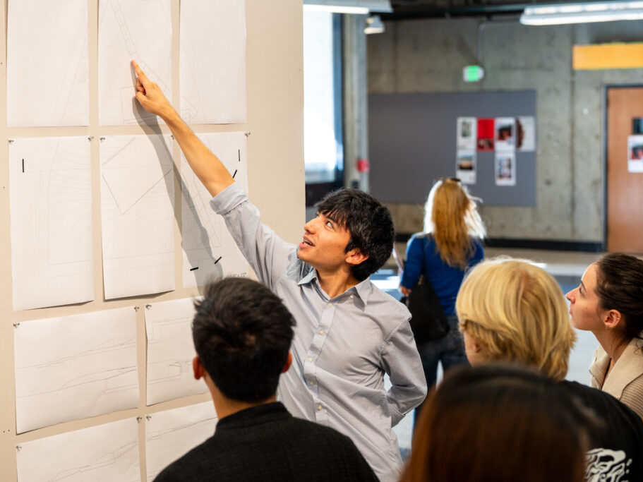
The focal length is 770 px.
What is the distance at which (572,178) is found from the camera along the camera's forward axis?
1190cm

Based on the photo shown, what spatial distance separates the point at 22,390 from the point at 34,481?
0.26 metres

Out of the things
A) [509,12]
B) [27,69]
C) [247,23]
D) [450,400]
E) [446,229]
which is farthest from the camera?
[509,12]

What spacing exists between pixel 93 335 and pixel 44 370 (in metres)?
0.17

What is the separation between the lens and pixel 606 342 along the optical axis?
7.05ft

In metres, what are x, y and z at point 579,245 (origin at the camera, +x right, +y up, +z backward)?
(4.05, -0.07, -12.03)

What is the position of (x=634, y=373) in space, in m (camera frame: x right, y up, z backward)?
(0.84, -0.36, -2.05)

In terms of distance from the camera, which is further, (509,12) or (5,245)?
(509,12)

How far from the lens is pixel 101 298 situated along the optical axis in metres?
2.24

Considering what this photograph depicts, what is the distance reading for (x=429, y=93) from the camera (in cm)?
1279

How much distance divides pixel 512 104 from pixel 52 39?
1081cm

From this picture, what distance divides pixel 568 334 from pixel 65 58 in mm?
1485

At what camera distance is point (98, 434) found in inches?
89.3

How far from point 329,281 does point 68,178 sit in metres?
0.78

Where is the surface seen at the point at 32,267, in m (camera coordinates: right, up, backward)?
(-0.78, -0.07, -2.10)

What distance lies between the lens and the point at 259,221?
90.8 inches

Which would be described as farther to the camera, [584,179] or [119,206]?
[584,179]

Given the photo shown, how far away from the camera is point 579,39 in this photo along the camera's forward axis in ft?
37.7

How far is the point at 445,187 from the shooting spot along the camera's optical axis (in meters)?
4.31

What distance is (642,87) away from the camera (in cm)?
1127

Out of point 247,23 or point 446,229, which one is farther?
point 446,229

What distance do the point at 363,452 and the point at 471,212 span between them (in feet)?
7.74

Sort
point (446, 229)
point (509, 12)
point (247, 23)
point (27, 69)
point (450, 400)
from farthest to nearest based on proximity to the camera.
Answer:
point (509, 12) > point (446, 229) > point (247, 23) > point (27, 69) > point (450, 400)
